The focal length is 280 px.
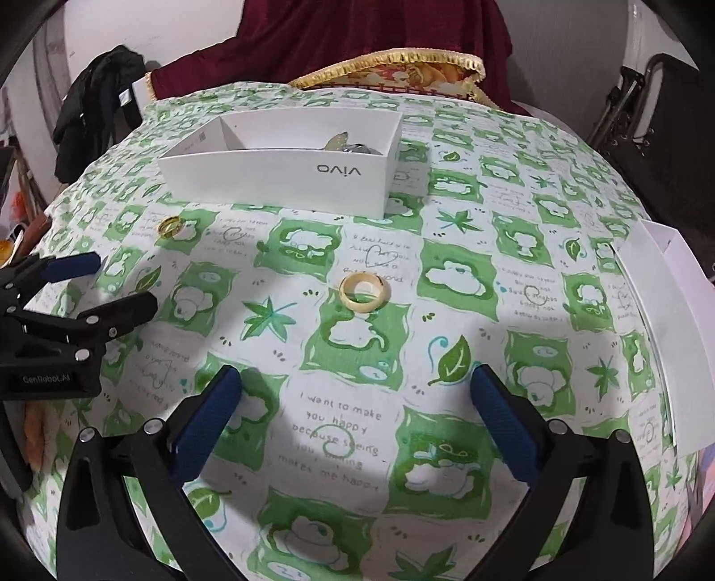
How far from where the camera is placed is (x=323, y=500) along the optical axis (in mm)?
80

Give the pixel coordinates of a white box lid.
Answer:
(666, 322)

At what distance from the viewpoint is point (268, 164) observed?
0.501 feet

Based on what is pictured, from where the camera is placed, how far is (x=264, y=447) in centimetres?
9.2

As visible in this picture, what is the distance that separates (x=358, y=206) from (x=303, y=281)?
6.1cm

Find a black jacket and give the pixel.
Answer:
(94,98)

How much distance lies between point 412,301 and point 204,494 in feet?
0.432

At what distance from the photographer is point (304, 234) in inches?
6.40

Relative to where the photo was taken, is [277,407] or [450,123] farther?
[450,123]

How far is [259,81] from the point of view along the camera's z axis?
0.382 m

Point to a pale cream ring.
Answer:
(364,288)

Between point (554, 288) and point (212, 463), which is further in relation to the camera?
point (554, 288)

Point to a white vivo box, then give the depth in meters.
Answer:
(277, 179), 0.161 meters

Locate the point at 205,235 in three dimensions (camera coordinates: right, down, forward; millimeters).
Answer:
(-103, -39, 165)

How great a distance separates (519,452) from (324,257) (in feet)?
0.431

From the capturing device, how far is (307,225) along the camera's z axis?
0.551 feet

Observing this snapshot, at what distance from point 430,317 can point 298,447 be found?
0.083 m

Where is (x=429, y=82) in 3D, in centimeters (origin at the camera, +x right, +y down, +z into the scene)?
(12.8, -36.4, 36.2)

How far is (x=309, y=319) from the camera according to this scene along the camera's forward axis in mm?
129

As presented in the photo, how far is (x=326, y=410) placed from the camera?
0.338 ft

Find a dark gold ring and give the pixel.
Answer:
(170, 227)

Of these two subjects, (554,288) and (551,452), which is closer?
(551,452)
